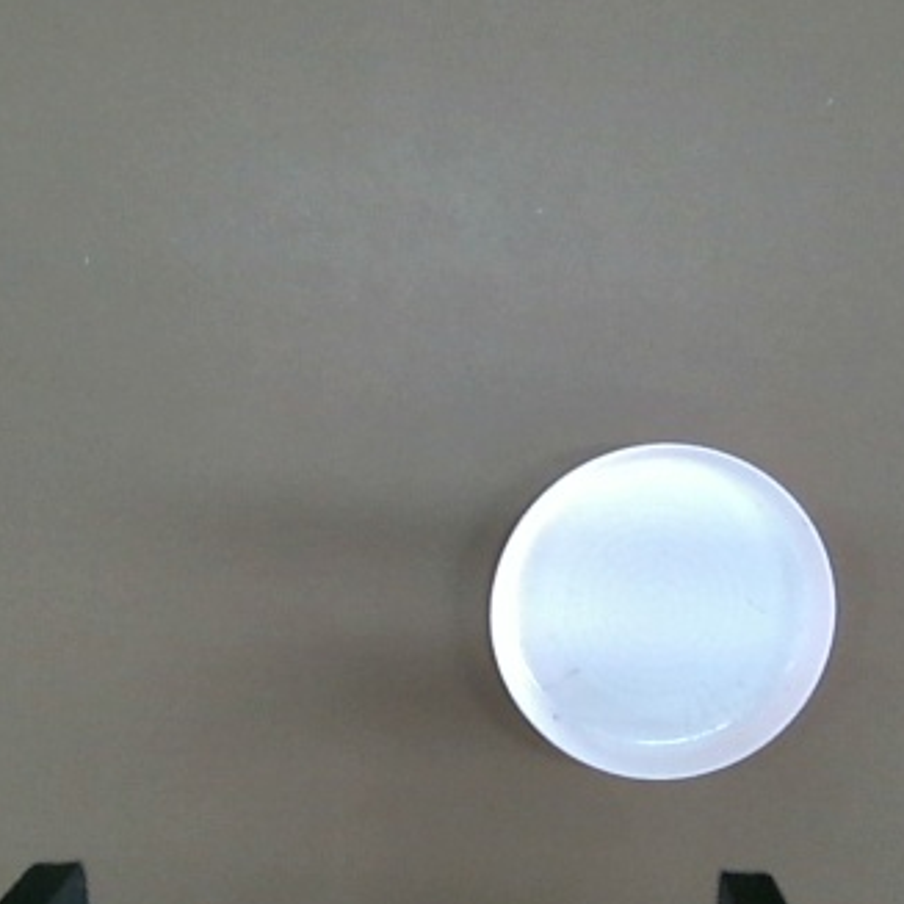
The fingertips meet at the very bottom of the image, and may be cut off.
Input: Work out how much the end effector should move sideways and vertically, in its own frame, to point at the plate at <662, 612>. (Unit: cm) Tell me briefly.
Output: Move 11.4 centimetres right and 4.7 centimetres down.
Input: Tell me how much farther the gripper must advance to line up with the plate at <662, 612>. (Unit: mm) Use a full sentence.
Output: Along where the gripper points, the separation between its tips and the plate at <662, 612> is 422 millimetres.
